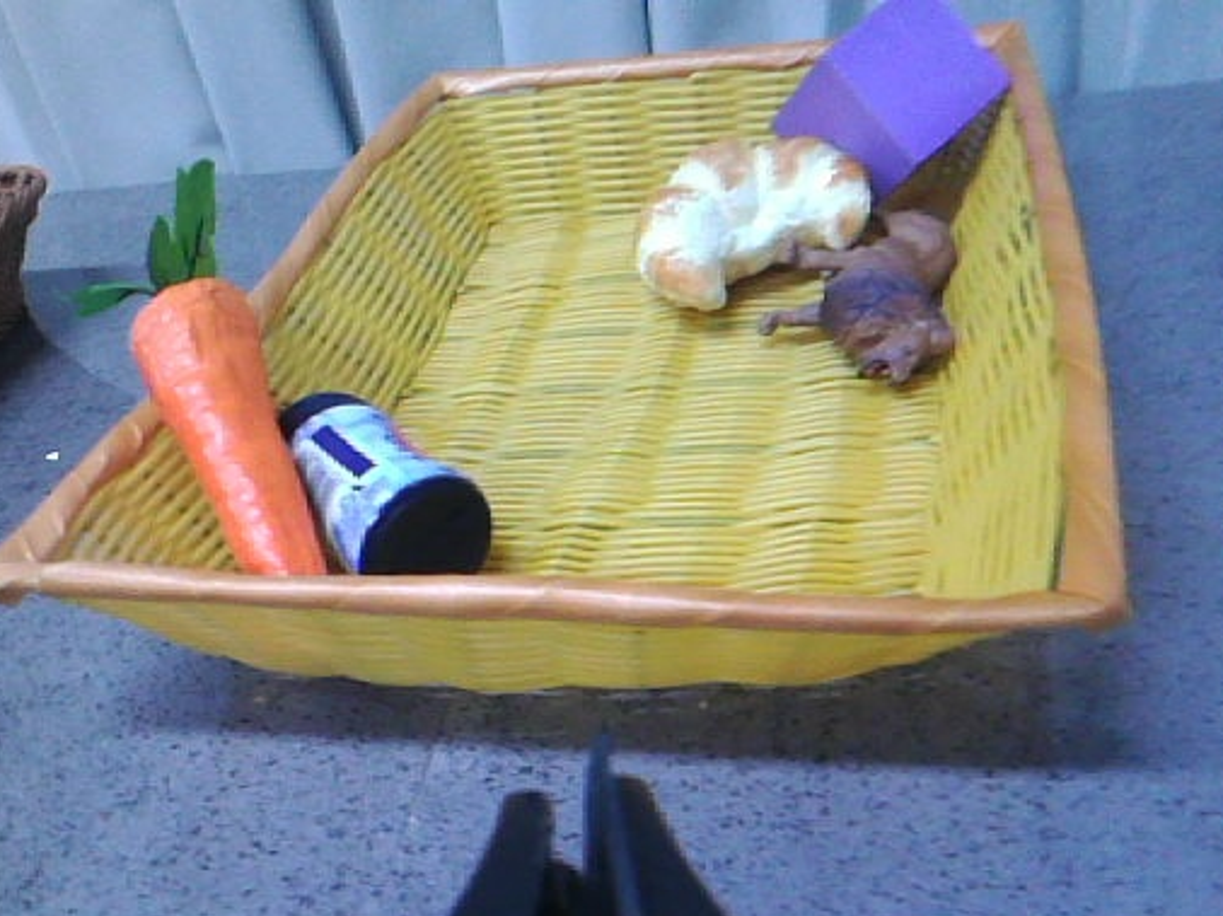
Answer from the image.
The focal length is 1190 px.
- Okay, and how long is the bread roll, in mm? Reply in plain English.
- The actual length of the bread roll is close to 94 millimetres.
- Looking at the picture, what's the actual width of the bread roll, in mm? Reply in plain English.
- The real-world width of the bread roll is close to 57 millimetres.
